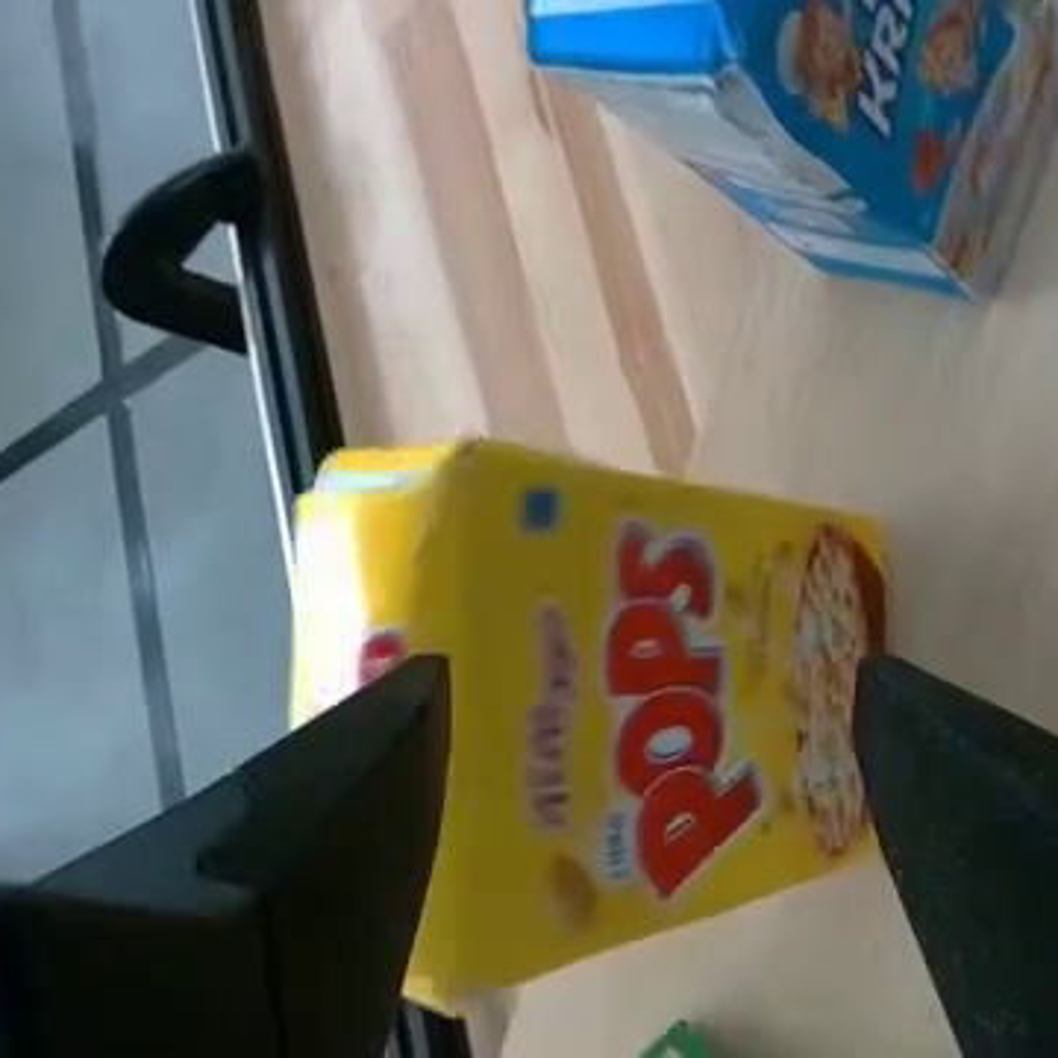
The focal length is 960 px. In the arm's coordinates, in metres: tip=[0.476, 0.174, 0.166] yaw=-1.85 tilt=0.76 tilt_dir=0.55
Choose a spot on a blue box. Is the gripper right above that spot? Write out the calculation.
Blue box: pixel (853, 104)
Going straight down, the gripper lands at: (951, 685)
Offset right in the picture ~ 0.013 m, after correcting for the viewing angle (in raw pixels, the point is left of the landing spot)
Offset up in the picture ~ 0.089 m
Picture right, in the arm's axes = (cos(yaw), sin(yaw)) = (cos(-1.85), sin(-1.85)) = (-0.276, -0.961)
Picture up, in the arm's axes = (-sin(yaw), cos(yaw)) = (0.961, -0.276)
Move = offset right * picture right + offset up * picture up = 0.013 * (-0.276, -0.961) + 0.089 * (0.961, -0.276) = (0.082, -0.037) m
Goal = tip + move = (0.476, 0.174) + (0.082, -0.037) = (0.558, 0.137) m
Length of the move = sqrt(0.082**2 + (-0.037)**2) = 0.090 m
Lined up (within 0.02 m)? 0.090 >= 0.02, so no
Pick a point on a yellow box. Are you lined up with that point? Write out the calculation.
Yellow box: pixel (618, 739)
Going straight down, the gripper lands at: (951, 685)
Offset right in the picture ~ -0.025 m
Offset up in the picture ~ -0.007 m
Picture right, in the arm's axes = (cos(yaw), sin(yaw)) = (cos(-1.85), sin(-1.85)) = (-0.276, -0.961)
Picture up, in the arm's axes = (-sin(yaw), cos(yaw)) = (0.961, -0.276)
Move = offset right * picture right + offset up * picture up = -0.025 * (-0.276, -0.961) + (-0.007) * (0.961, -0.276) = (0.000, 0.026) m
Goal = tip + move = (0.476, 0.174) + (0.000, 0.026) = (0.476, 0.200) m
Length of the move = sqrt(0.000**2 + 0.026**2) = 0.026 m
Lined up (within 0.02 m)? 0.026 >= 0.02, so no
